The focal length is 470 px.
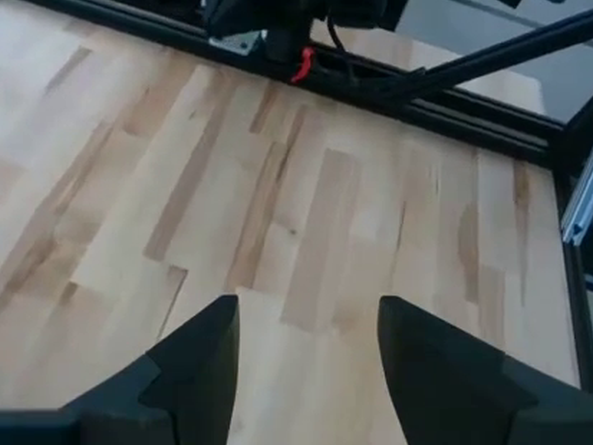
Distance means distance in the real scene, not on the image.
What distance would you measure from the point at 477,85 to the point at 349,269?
40.8 cm

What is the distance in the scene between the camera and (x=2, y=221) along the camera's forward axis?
1.328 ft

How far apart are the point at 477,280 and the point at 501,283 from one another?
2.9cm

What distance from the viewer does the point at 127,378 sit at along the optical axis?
0.064 metres

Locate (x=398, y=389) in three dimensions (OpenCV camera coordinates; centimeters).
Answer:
(2.0, 3.3, 9.3)

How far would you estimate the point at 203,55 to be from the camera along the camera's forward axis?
0.598 metres

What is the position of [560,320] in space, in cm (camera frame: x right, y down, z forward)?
(27.0, 10.1, 48.8)

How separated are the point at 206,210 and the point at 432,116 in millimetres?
328

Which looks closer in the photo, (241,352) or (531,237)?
(241,352)

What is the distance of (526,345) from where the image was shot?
0.459 meters

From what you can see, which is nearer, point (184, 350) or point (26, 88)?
point (184, 350)

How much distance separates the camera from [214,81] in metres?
0.576

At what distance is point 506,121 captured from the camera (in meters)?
0.644

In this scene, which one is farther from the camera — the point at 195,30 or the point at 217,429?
the point at 195,30

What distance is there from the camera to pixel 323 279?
0.447 metres

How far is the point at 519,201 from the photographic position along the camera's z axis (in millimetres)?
582

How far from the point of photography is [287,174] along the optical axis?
514 millimetres

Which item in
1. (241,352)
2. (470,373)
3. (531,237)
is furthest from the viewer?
(531,237)

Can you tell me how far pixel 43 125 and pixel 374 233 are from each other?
36.5 cm

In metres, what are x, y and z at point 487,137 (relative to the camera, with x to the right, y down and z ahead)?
(0.246, -0.110, 0.620)

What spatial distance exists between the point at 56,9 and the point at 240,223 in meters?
0.396

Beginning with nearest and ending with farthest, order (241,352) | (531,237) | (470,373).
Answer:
(470,373) < (241,352) < (531,237)

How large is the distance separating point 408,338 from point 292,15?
297 mm
